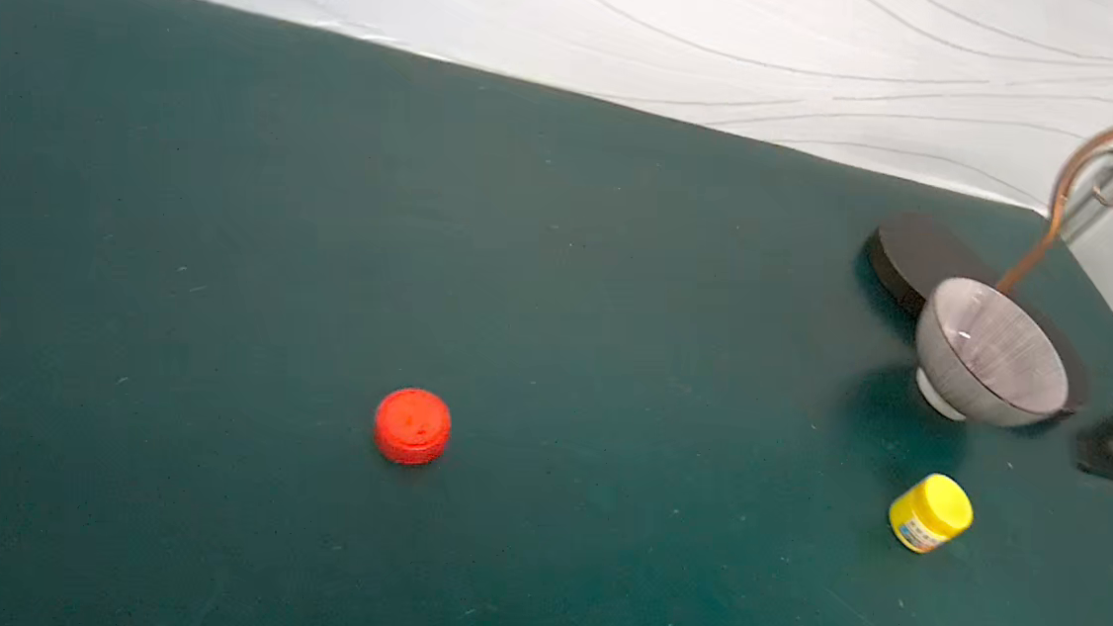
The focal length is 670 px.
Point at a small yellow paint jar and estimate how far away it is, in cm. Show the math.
Pixel: (932, 511)
Opposite edges: (897, 538), (963, 491)
Span in pixels = sqrt((963 - 897)^2 + (538 - 491)^2) = 81 px
True span ≈ 4.6 cm
Distance = focal length * true span / span in pixels = 670 * 4.6 / 81 = 38.0 cm
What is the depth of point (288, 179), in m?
0.372
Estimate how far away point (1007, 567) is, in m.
0.426
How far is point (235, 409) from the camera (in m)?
0.293
